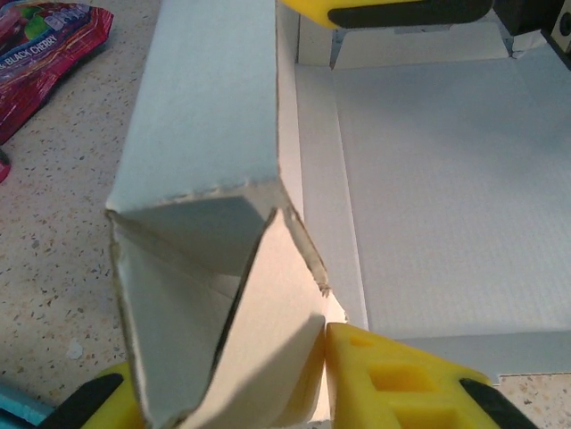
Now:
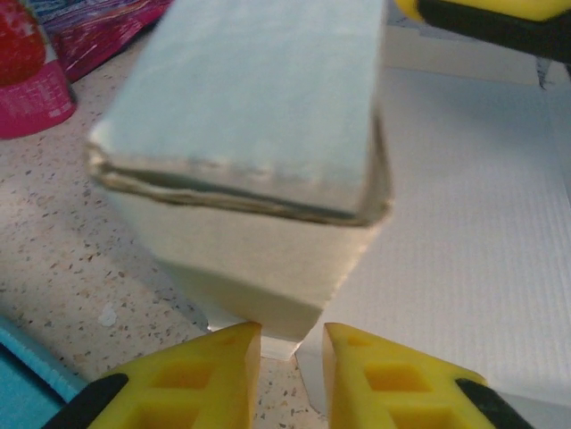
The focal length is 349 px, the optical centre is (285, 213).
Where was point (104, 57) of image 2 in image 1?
[28, 114]
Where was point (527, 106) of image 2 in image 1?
[419, 78]
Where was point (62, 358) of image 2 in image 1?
[39, 397]
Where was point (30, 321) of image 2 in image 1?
[3, 371]
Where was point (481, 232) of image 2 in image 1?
[390, 200]
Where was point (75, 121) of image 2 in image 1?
[12, 180]
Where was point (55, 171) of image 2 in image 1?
[1, 231]
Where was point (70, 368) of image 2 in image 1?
[49, 403]
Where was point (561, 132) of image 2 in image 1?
[450, 96]
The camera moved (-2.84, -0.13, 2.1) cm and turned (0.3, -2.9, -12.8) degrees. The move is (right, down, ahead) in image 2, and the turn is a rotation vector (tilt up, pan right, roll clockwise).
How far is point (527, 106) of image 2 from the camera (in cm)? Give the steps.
Match in image 1: (419, 78)
Lens distortion: small
With the camera's turn undone = (419, 78) rotated by (-0.3, 2.9, 12.8) degrees = (467, 113)
Disparity in x = 467 - 527 = -60 px
Pixels from centre = 467 - 285 = 182 px
Depth = (focal length · move right - pixels from centre · move ahead) / disparity = (349 · (-2.84) - 182 · 2.1) / (-60) = (-991.16 - 382.2) / (-60) = -1373.36 / (-60) = 22.9 cm
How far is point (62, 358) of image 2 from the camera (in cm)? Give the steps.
Match in image 1: (39, 397)
Lens distortion: small
With the camera's turn undone = (39, 397) rotated by (-0.3, 2.9, 12.8) degrees = (31, 337)
Disparity in x = 31 - 62 = -31 px
Pixels from centre = 31 - 285 = -254 px
Depth = (focal length · move right - pixels from centre · move ahead) / disparity = (349 · (-2.84) - (-254) · 2.1) / (-31) = (-991.16 - (-533.4)) / (-31) = -457.76 / (-31) = 14.8 cm
